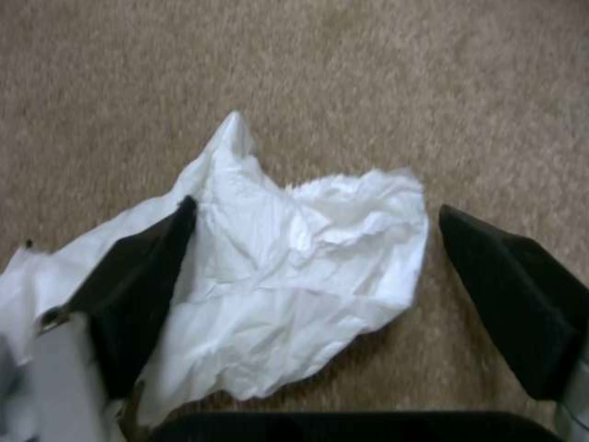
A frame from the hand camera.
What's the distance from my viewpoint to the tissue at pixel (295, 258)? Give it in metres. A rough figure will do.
0.10 m

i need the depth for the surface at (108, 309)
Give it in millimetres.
69 mm

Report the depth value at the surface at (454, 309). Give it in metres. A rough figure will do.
0.12 m

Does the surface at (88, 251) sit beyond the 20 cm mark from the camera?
no

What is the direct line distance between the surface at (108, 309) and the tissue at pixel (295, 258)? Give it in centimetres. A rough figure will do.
6 cm

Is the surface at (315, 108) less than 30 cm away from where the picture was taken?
yes

